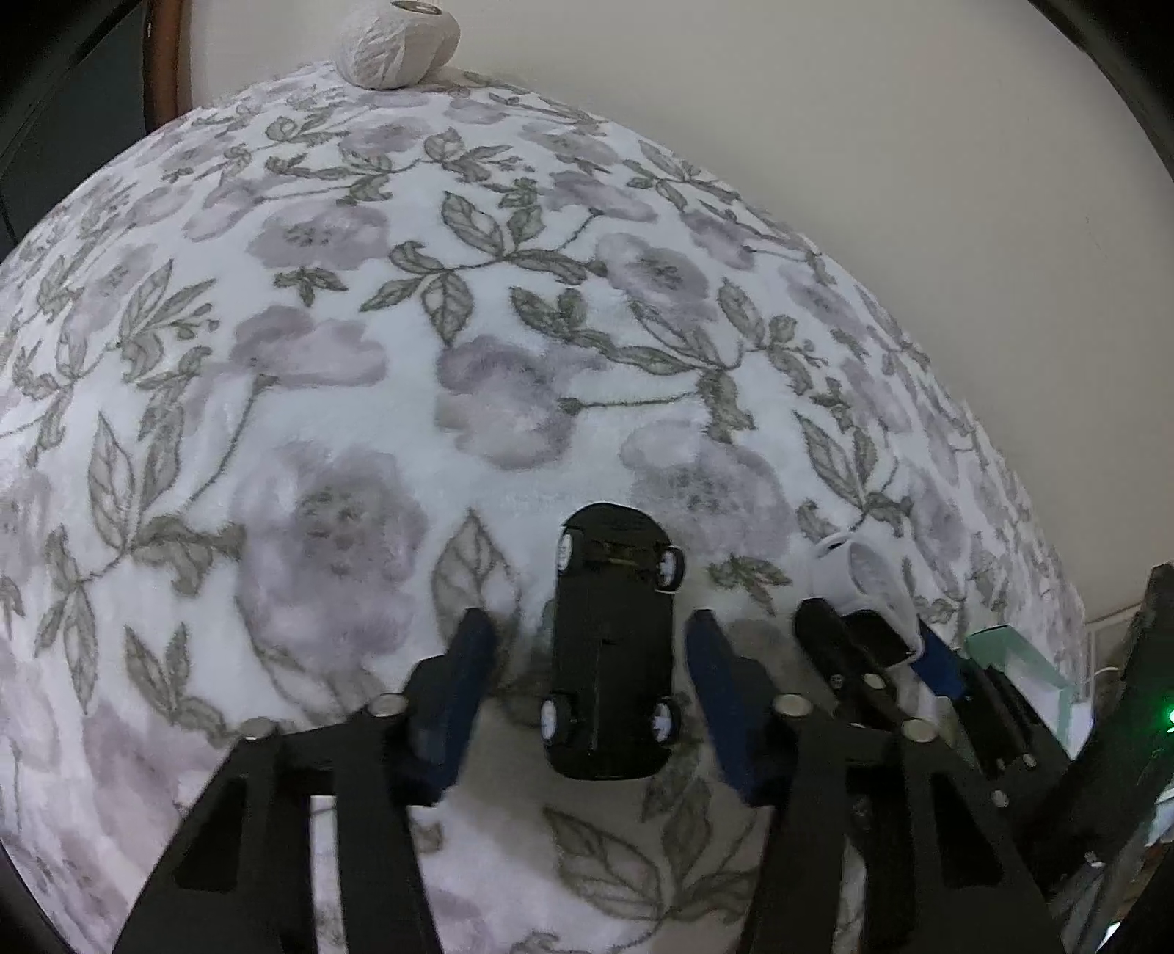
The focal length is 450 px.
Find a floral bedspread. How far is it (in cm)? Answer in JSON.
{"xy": [323, 356], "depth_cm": 13.6}
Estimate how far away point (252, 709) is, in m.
0.092
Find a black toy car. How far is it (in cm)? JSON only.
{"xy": [609, 710], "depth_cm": 10.2}
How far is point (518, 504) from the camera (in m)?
0.141
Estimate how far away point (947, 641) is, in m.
0.187
